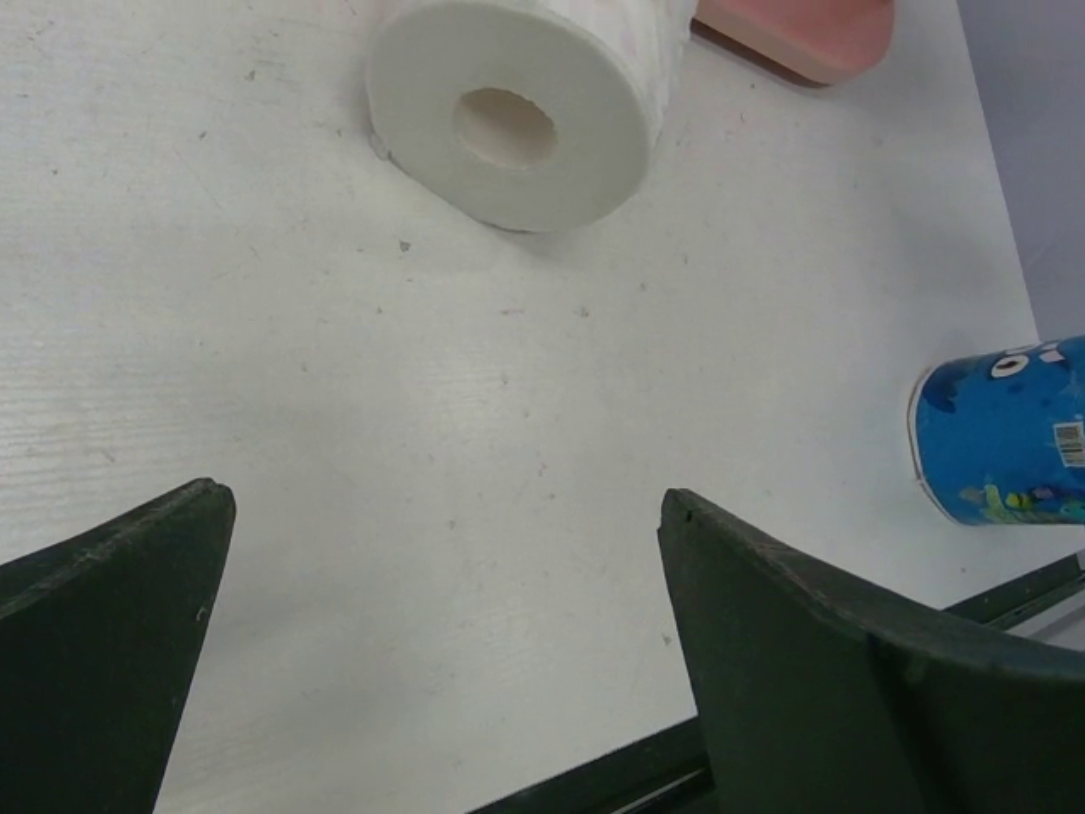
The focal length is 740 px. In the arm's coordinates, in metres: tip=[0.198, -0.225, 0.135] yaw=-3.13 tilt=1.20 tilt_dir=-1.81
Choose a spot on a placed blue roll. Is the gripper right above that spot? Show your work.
Placed blue roll: pixel (1048, 441)
Spot straight below the gripper: (264, 536)
Error right in the image ≈ 0.404 m
Error up in the image ≈ 0.065 m
Image right, in the arm's axes = (cos(yaw), sin(yaw)) = (cos(-3.13), sin(-3.13)) = (-1.000, -0.012)
Image up, in the arm's axes = (-sin(yaw), cos(yaw)) = (0.012, -1.000)
Move = error right × image right + error up × image up = 0.404 × (-1.000, -0.012) + 0.065 × (0.012, -1.000) = (-0.403, -0.070) m
New position = tip + move = (0.198, -0.225) + (-0.403, -0.070) = (-0.205, -0.295) m
Length of the move = √((-0.403)² + (-0.070)²) = 0.409 m
Lined up (within 0.02 m)? 0.409 ≥ 0.02, so no
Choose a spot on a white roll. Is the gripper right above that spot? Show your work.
White roll: pixel (517, 85)
Spot straight below the gripper: (264, 536)
Error right in the image ≈ 0.051 m
Error up in the image ≈ 0.147 m
Image right, in the arm's axes = (cos(yaw), sin(yaw)) = (cos(-3.13), sin(-3.13)) = (-1.000, -0.012)
Image up, in the arm's axes = (-sin(yaw), cos(yaw)) = (0.012, -1.000)
Move = error right × image right + error up × image up = 0.051 × (-1.000, -0.012) + 0.147 × (0.012, -1.000) = (-0.049, -0.148) m
New position = tip + move = (0.198, -0.225) + (-0.049, -0.148) = (0.149, -0.373) m
Length of the move = √((-0.049)² + (-0.148)²) = 0.156 m
Lined up (within 0.02 m)? 0.156 ≥ 0.02, so no
